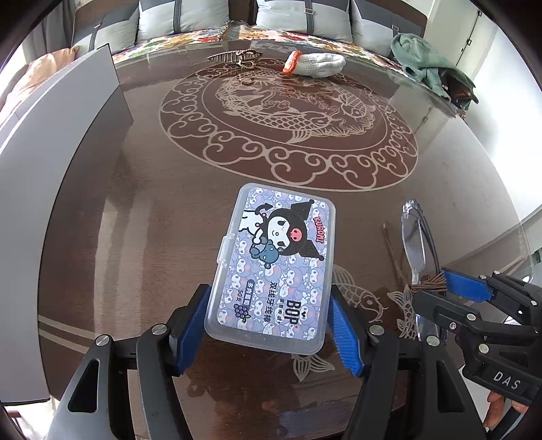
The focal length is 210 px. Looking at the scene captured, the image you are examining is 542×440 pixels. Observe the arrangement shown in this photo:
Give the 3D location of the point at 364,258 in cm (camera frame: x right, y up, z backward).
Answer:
(7.5, -1.7, -14.6)

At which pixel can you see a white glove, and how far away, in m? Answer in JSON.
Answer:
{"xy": [316, 63], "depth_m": 0.234}

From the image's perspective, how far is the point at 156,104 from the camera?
0.21m

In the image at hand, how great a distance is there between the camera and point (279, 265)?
0.340 ft

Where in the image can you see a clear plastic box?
(272,264)

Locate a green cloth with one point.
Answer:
(423, 64)

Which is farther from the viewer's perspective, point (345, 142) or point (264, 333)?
point (345, 142)

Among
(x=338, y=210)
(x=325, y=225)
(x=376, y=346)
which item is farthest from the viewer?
(x=338, y=210)

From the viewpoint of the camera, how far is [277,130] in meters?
0.19

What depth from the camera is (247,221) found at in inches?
4.39

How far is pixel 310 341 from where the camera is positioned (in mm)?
91

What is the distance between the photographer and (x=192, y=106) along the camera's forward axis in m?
0.21

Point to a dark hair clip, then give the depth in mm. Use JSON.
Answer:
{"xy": [234, 57], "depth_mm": 248}

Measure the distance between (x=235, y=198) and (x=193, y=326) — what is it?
0.10 metres

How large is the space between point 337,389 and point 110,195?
23.8 centimetres

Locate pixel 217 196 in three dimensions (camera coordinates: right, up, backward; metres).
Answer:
(-0.036, 0.030, -0.156)

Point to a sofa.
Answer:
(298, 17)

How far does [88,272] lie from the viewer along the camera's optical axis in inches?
4.73

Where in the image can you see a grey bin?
[64, 142]

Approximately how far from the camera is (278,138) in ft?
0.62

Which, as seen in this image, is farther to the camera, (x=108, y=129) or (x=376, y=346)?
(x=108, y=129)

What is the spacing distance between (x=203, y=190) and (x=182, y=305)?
0.09m

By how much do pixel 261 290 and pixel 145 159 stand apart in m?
0.17
